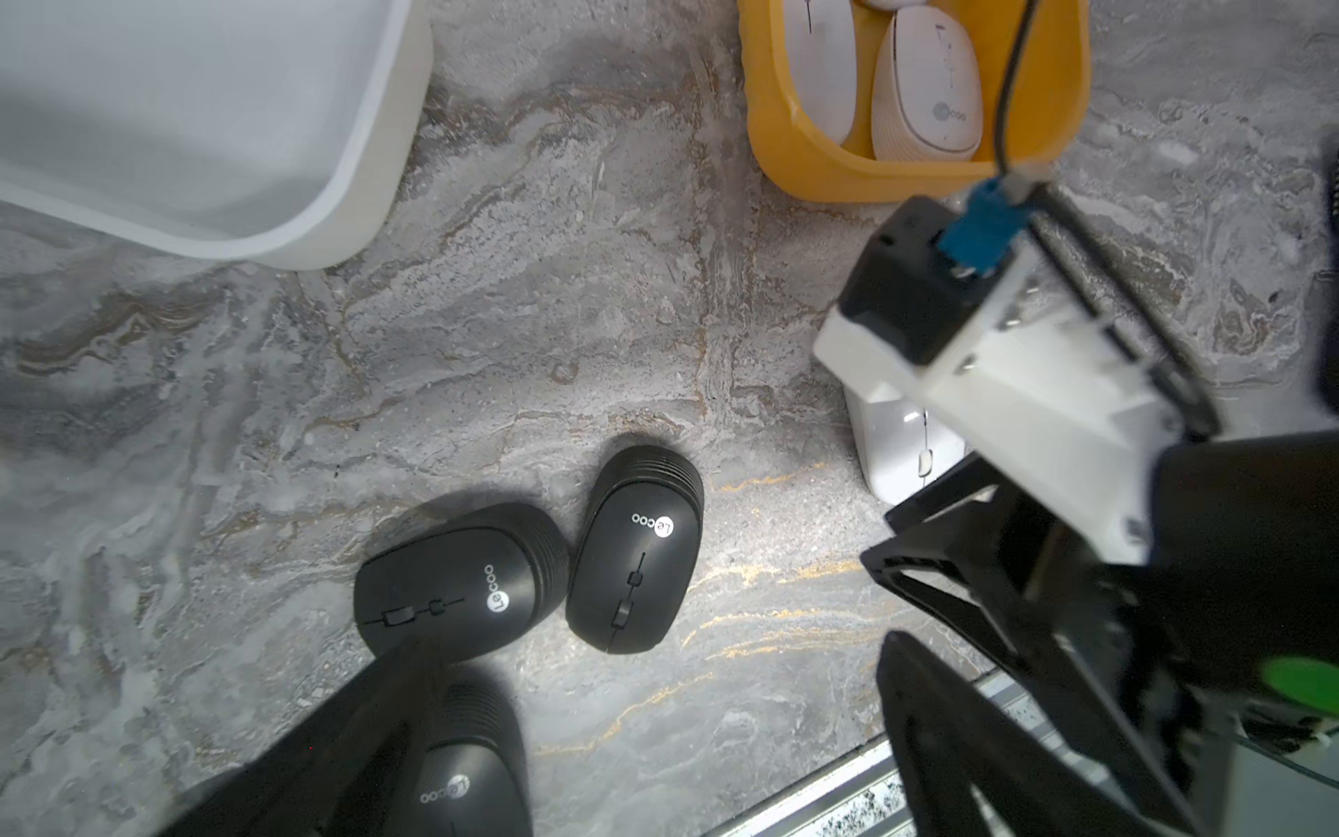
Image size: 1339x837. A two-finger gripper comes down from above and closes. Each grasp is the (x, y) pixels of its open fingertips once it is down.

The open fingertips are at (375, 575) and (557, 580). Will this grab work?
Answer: No

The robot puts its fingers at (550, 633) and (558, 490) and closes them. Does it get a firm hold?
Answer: Yes

